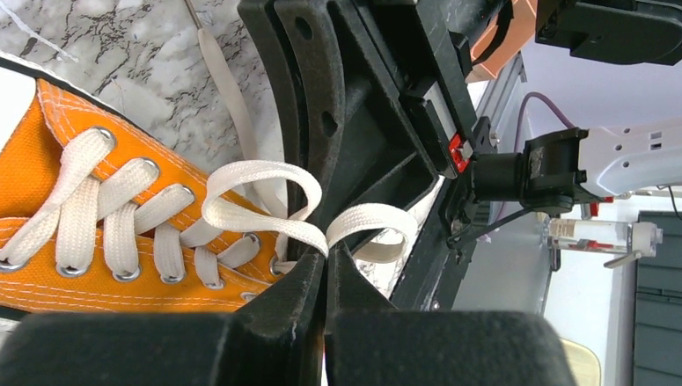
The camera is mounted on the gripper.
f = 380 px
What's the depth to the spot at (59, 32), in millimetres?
The spot at (59, 32) sits about 162 millimetres away.
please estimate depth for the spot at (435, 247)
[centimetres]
Estimated at 43.5 centimetres.
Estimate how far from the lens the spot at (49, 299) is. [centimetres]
The depth is 13.0 centimetres.
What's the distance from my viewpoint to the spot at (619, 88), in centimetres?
I'd estimate 63.5 centimetres.
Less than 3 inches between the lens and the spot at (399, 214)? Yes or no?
no
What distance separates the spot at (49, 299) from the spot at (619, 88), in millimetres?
Approximately 794 millimetres.
